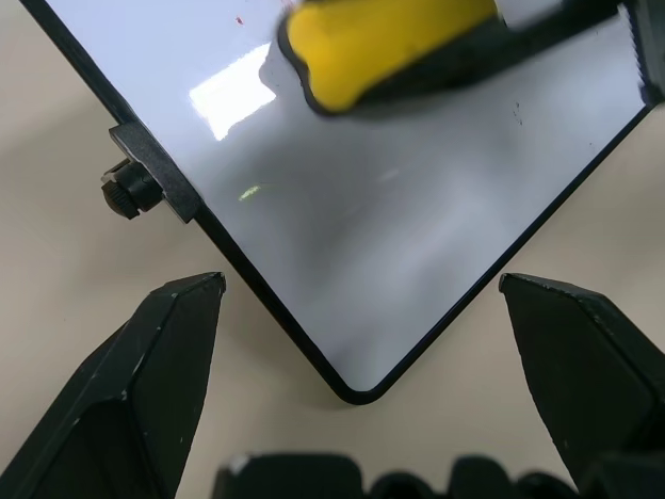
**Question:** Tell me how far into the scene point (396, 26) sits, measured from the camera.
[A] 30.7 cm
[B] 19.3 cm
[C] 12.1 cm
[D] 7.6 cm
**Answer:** [C] 12.1 cm

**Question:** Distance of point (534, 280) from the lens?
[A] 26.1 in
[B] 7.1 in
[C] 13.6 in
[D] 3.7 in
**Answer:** [D] 3.7 in

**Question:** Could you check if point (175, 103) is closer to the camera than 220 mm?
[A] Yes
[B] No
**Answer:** [A] Yes

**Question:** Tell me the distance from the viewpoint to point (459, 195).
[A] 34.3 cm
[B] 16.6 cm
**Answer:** [B] 16.6 cm

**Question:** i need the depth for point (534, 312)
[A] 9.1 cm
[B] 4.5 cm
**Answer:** [A] 9.1 cm

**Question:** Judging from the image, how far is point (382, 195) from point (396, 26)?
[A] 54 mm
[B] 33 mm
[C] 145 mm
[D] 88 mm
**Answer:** [A] 54 mm

